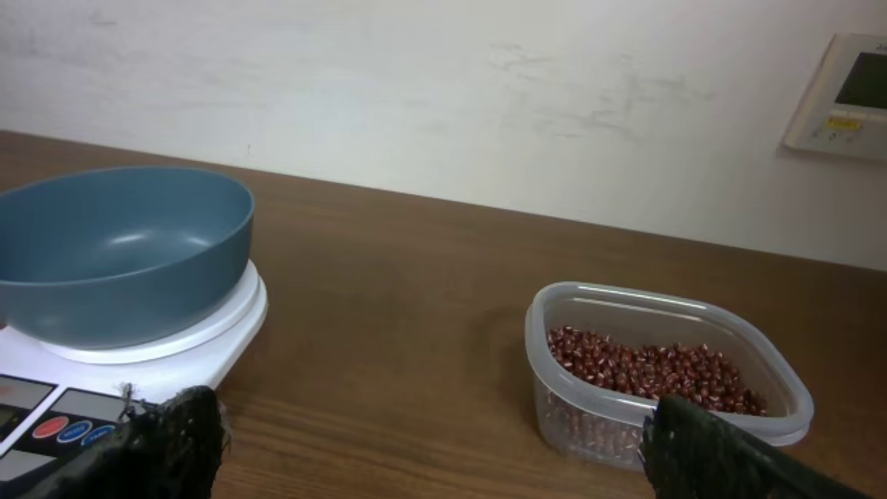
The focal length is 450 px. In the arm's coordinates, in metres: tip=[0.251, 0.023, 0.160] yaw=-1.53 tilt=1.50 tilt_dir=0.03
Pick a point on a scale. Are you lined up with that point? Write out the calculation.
Scale: pixel (63, 381)
Going straight down, the gripper lands: below the image
Gap right in the image ≈ -0.215 m
Gap up in the image ≈ 0.130 m
Image right, in the arm's axes = (cos(yaw), sin(yaw)) = (cos(-1.53), sin(-1.53)) = (0.041, -0.999)
Image up, in the arm's axes = (-sin(yaw), cos(yaw)) = (0.999, 0.041)
Move = gap right × image right + gap up × image up = -0.215 × (0.041, -0.999) + 0.130 × (0.999, 0.041) = (0.121, 0.220) m
Goal = tip + move = (0.251, 0.023) + (0.121, 0.220) = (0.372, 0.243) m
Distance to move = √(0.121² + 0.220²) = 0.251 m
Lined up (within 0.02 m)? 0.251 ≥ 0.02, so no
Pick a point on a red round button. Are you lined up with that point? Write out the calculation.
Red round button: pixel (53, 424)
Going straight down, the gripper lands: below the image
Gap right in the image ≈ -0.201 m
Gap up in the image ≈ 0.103 m
Image right, in the arm's axes = (cos(yaw), sin(yaw)) = (cos(-1.53), sin(-1.53)) = (0.041, -0.999)
Image up, in the arm's axes = (-sin(yaw), cos(yaw)) = (0.999, 0.041)
Move = gap right × image right + gap up × image up = -0.201 × (0.041, -0.999) + 0.103 × (0.999, 0.041) = (0.095, 0.205) m
Goal = tip + move = (0.251, 0.023) + (0.095, 0.205) = (0.346, 0.228) m
Distance to move = √(0.095² + 0.205²) = 0.226 m
Lined up (within 0.02 m)? 0.226 ≥ 0.02, so no
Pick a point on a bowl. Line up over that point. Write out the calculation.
Bowl: pixel (125, 237)
Going straight down, the gripper lands: below the image
Gap right in the image ≈ -0.243 m
Gap up in the image ≈ 0.251 m
Image right, in the arm's axes = (cos(yaw), sin(yaw)) = (cos(-1.53), sin(-1.53)) = (0.041, -0.999)
Image up, in the arm's axes = (-sin(yaw), cos(yaw)) = (0.999, 0.041)
Move = gap right × image right + gap up × image up = -0.243 × (0.041, -0.999) + 0.251 × (0.999, 0.041) = (0.241, 0.253) m
Goal = tip + move = (0.251, 0.023) + (0.241, 0.253) = (0.492, 0.276) m
Distance to move = √(0.241² + 0.253²) = 0.349 m
Lined up to begin with (within 0.02 m)? 0.349 ≥ 0.02, so no
